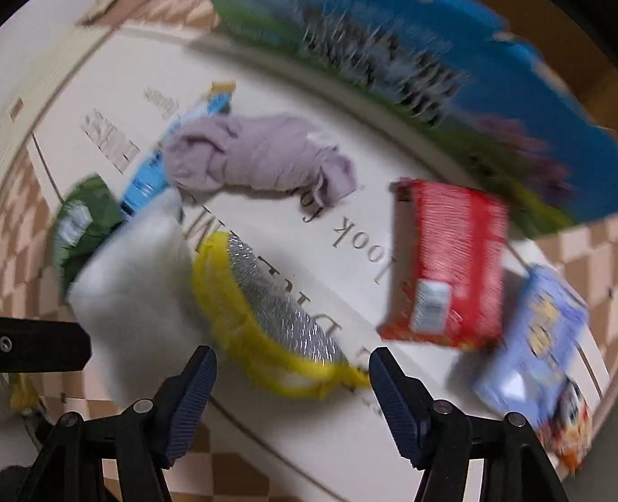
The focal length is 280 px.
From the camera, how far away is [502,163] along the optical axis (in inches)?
5.32

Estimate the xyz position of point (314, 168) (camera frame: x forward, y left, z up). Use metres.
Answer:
(0.183, -0.004, 0.056)

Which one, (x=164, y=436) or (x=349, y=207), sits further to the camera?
(x=349, y=207)

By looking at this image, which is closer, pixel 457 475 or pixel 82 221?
pixel 457 475

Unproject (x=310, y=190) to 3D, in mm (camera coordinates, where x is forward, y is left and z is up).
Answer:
(200, -1, 44)

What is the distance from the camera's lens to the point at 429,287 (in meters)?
0.156

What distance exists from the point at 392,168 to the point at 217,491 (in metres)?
0.316

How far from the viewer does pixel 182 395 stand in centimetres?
7.3

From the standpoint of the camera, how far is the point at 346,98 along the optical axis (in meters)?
0.205

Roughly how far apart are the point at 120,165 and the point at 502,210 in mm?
335

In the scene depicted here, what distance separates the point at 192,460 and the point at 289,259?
0.196 meters

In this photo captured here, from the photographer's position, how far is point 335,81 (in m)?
0.194

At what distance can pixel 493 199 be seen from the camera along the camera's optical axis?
0.522 ft

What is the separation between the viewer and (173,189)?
0.191 meters

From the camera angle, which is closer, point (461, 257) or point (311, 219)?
point (461, 257)

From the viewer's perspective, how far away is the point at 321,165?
0.182 m

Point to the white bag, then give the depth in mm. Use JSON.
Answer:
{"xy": [137, 289], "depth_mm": 143}

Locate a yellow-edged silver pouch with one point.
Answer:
(276, 316)

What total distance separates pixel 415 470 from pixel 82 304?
28.3 centimetres
